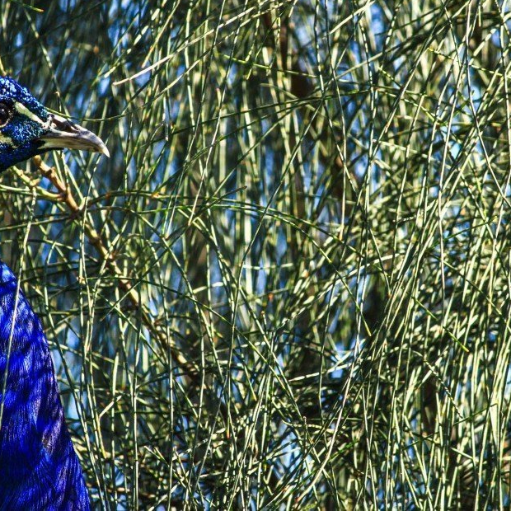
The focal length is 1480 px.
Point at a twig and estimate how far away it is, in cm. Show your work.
Location: (117, 270)
Endpoints: (36, 156), (194, 380)
Span in the image = √((194 - 36)² + (380 - 156)²) = 274 px
Actual span ≈ 15.1 cm
Distance = focal length × actual span / span in the image = 1480 × 15.1 / 274 = 81.6 cm
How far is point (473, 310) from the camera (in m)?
0.760
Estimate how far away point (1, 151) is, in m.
0.782
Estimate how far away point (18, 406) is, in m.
0.763
